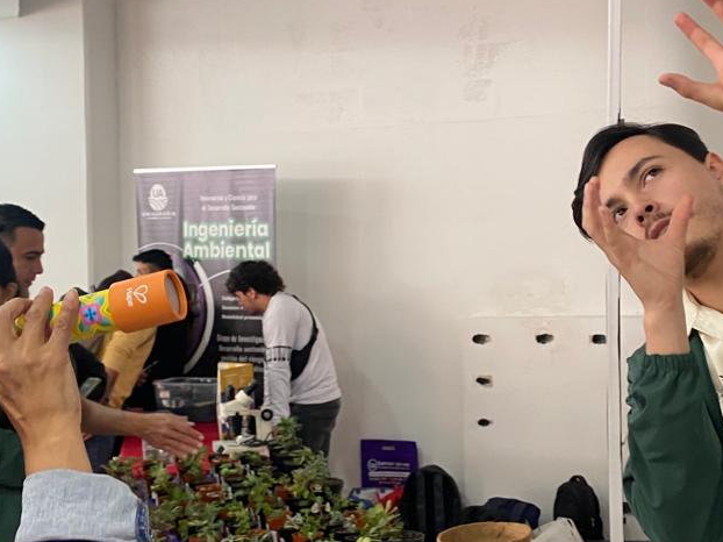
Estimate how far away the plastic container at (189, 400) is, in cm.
575.8
